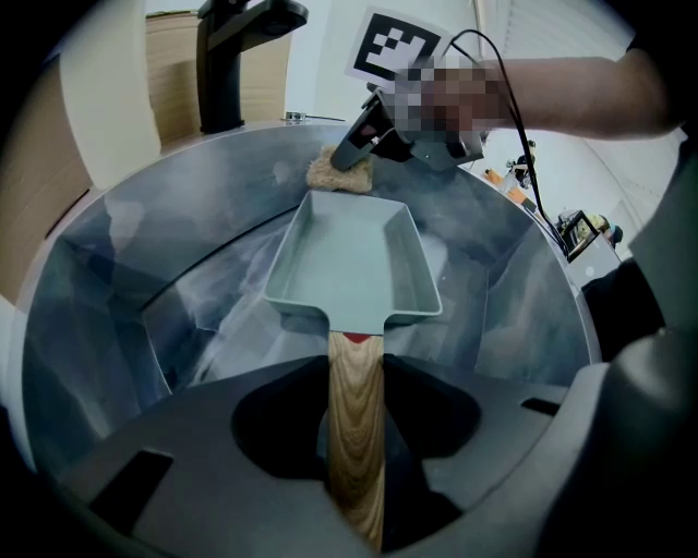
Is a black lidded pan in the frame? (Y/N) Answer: N
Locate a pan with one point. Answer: column 350, row 256
